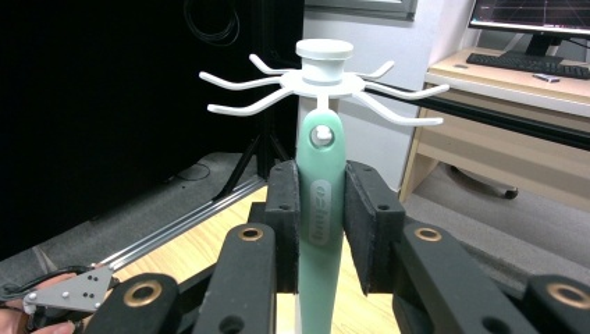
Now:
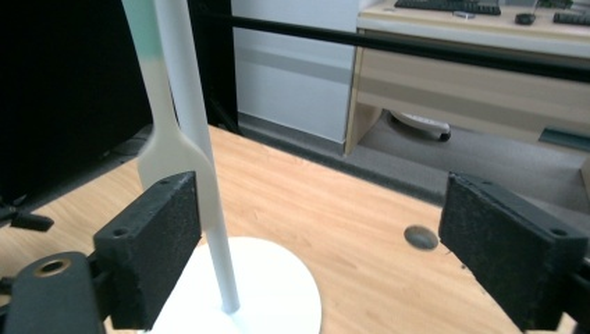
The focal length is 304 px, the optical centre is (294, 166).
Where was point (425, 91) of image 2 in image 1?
[494, 151]
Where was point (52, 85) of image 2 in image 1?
[136, 118]
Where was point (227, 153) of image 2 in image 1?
hidden
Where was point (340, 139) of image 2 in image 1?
[395, 187]
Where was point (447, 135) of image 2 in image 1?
[513, 193]
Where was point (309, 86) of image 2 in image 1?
[368, 132]
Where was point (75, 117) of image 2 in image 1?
[151, 146]
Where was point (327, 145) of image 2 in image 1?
hidden
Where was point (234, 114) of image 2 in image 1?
[292, 151]
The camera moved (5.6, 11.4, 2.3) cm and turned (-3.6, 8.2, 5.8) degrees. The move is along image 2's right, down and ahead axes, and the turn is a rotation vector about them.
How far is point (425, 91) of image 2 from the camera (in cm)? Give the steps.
In image 1: (494, 151)
Lens distortion: small
Without the rotation = (494, 151) rotated by (3.6, -8.2, -5.8) degrees = (435, 117)
Parallax in y = 117 - 91 = 26 px
Pixels from centre = 117 - 166 = -49 px
Depth = (focal length * move down - pixels from centre * move ahead) / parallax = (304 * 11.4 - (-49) * 2.3) / 26 = (3465.6 - (-112.7)) / 26 = 3578.3 / 26 = 137.6 cm
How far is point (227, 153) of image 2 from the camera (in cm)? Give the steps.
In image 1: hidden, so can't triangulate
Estimated depth: about 64.1 cm
